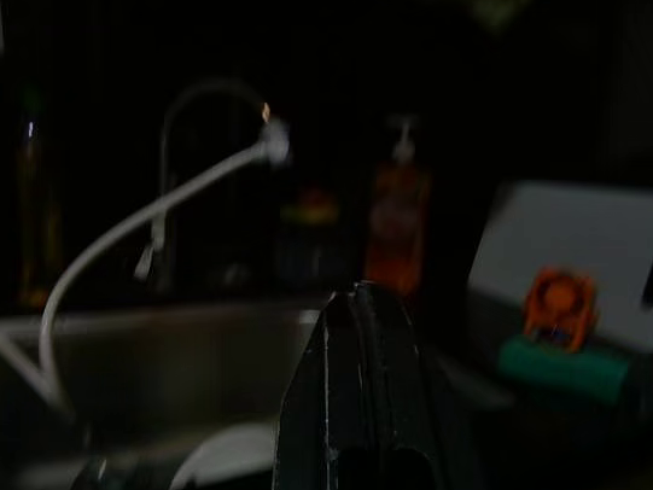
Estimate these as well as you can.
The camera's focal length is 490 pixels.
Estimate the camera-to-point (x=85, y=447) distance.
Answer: Approx. 24.9 inches.
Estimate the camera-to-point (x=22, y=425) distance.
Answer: Approx. 22.9 inches.
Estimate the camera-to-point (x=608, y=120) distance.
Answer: Approx. 31.8 inches.
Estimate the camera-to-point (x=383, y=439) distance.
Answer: Approx. 2.7 inches.
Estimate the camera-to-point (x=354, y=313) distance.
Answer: Approx. 3.6 inches.
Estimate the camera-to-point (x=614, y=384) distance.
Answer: Approx. 18.0 inches.
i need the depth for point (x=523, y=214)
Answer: Approx. 31.0 inches.
